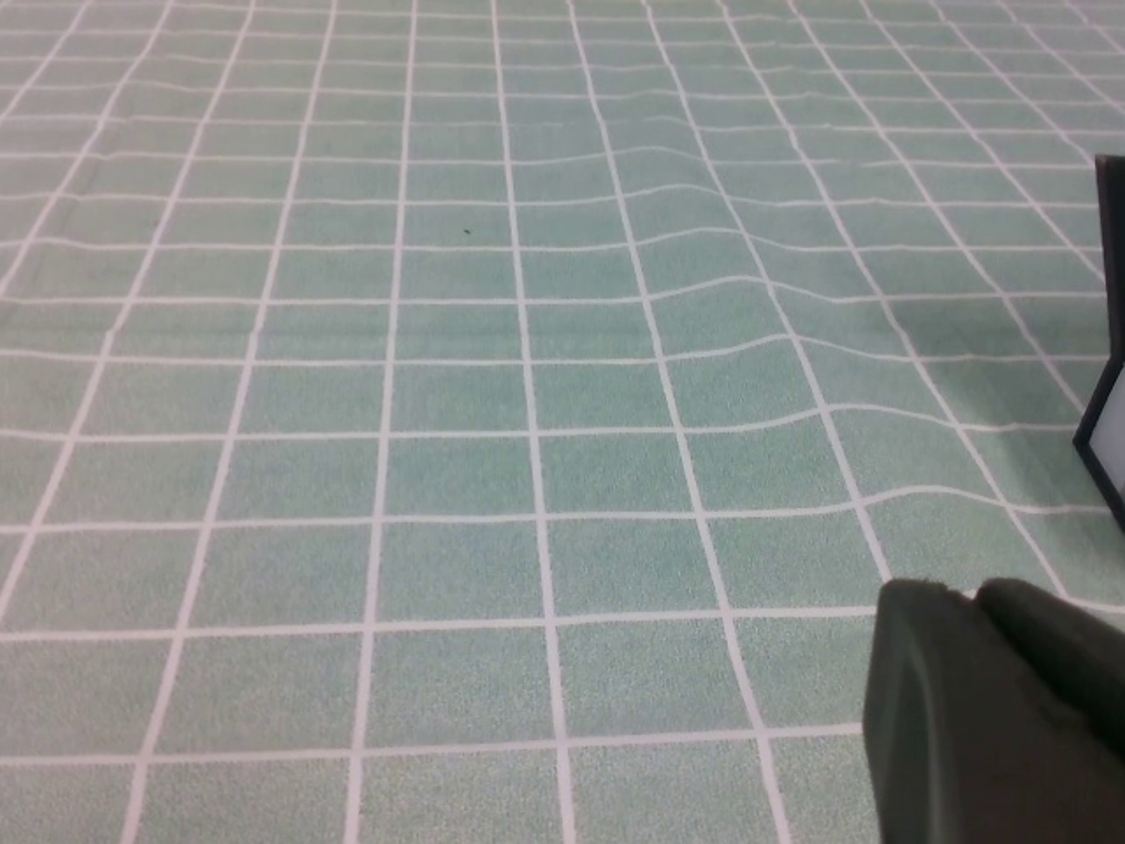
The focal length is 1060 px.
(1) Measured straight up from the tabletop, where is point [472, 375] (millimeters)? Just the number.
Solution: 0
